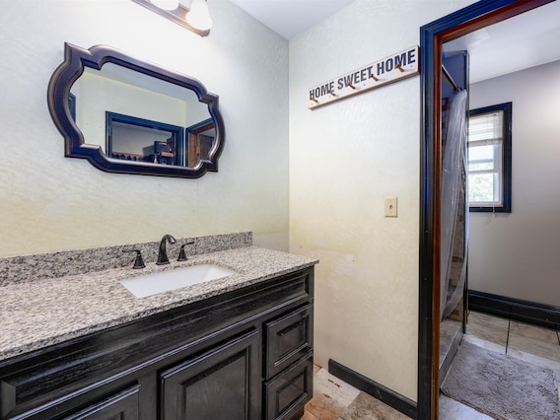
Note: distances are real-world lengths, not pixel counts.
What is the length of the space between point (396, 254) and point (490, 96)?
247 cm

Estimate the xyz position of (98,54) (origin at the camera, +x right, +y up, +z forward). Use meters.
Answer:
(-0.83, 0.71, 1.17)

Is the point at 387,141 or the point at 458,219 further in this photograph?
the point at 458,219

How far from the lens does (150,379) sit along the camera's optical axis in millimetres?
812

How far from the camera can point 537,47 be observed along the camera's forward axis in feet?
6.90

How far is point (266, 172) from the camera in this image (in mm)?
1928

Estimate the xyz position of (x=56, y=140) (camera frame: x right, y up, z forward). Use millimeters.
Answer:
(-956, 298, 1096)

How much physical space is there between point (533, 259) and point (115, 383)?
11.3 ft

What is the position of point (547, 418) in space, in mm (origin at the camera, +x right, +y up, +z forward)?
(1493, -1163, 1393)

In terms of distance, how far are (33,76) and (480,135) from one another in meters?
3.69

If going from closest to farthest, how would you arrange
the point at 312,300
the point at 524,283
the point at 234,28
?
the point at 312,300 < the point at 234,28 < the point at 524,283

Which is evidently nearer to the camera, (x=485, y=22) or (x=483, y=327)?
(x=485, y=22)

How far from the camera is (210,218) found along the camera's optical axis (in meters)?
1.61

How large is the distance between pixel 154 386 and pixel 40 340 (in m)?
0.37

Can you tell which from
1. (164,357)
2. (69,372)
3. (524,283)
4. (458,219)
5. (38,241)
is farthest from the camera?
(524,283)

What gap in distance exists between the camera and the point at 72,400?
2.22 feet

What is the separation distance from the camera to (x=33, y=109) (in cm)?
105

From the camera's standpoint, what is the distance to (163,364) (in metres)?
0.84

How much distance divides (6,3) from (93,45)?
0.90 ft

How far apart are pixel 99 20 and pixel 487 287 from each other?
3.87m

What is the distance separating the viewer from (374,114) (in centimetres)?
157

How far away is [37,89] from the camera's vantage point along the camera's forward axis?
3.46 ft

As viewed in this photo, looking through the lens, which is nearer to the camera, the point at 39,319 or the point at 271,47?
the point at 39,319
